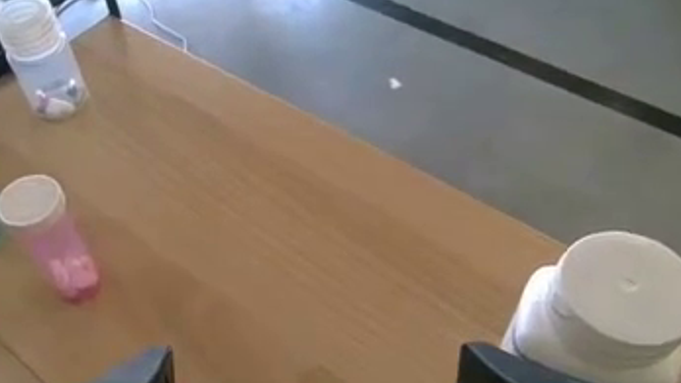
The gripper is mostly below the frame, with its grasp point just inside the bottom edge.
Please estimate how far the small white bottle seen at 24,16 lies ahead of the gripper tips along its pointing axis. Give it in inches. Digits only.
9.9
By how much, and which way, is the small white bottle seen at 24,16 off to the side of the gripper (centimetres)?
left by 13.5
